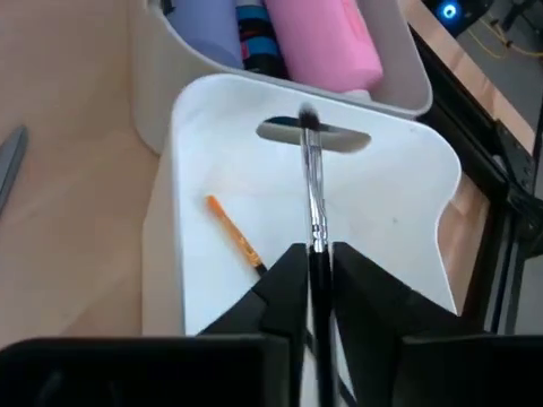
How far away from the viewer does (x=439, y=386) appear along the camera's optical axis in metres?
0.047

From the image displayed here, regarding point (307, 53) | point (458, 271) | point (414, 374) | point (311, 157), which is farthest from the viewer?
point (458, 271)

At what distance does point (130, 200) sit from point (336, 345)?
0.399ft

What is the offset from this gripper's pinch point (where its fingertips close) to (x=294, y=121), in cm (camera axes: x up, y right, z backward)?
(5.2, -0.7, -4.1)

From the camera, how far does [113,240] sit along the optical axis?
16.6cm

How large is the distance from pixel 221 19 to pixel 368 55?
7.6 centimetres

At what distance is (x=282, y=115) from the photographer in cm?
14.3

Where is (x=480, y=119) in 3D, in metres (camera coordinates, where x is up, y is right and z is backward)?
(0.080, 0.199, -0.337)

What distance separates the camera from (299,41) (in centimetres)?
19.5

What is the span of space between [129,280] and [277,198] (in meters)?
0.086

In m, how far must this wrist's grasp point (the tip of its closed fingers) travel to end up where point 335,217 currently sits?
0.112

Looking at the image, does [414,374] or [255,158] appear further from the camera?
[255,158]

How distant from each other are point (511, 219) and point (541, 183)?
8.404 feet

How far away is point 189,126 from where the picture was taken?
124 mm

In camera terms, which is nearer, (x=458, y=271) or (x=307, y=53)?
(x=307, y=53)

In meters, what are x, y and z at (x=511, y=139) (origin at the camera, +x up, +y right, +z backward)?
(0.063, 0.238, -0.348)

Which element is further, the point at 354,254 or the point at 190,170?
the point at 190,170

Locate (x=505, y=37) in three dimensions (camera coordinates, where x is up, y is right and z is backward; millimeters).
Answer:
(1421, 2003, -3002)

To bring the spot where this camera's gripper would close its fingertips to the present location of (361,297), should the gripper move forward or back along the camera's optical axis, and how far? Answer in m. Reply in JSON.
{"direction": "back", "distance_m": 0.032}

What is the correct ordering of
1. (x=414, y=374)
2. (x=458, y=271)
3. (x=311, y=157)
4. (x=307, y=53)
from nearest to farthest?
(x=414, y=374)
(x=311, y=157)
(x=307, y=53)
(x=458, y=271)

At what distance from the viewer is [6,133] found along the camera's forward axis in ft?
0.531

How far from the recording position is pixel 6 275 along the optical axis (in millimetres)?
143

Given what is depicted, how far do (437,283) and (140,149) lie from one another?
16.1 centimetres

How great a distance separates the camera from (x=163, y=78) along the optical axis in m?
0.139

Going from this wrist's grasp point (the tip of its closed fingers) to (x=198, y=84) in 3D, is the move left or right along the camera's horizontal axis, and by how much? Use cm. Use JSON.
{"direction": "left", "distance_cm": 3.9}

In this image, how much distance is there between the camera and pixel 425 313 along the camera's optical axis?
0.064 m

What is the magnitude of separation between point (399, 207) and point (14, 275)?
17.5cm
